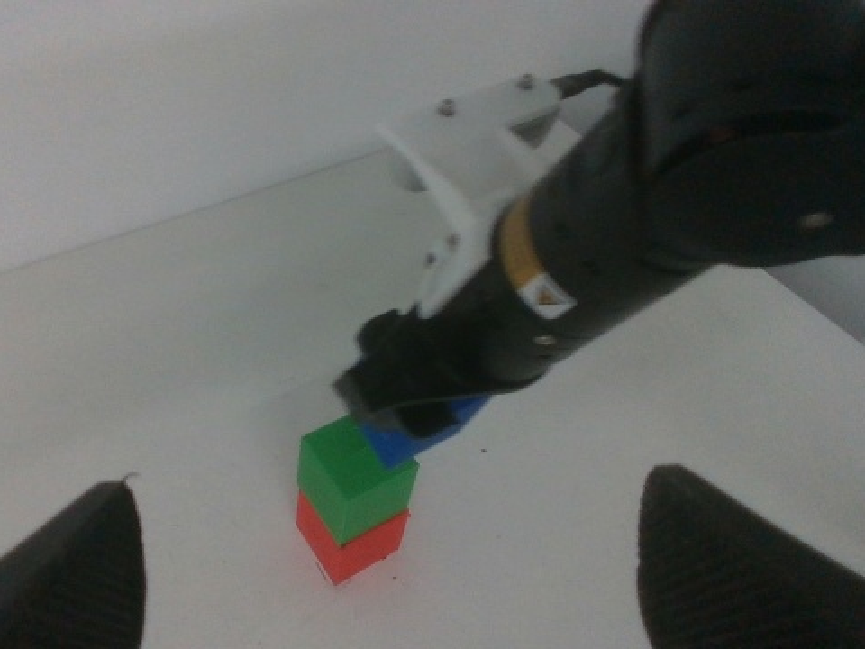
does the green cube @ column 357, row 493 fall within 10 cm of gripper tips no
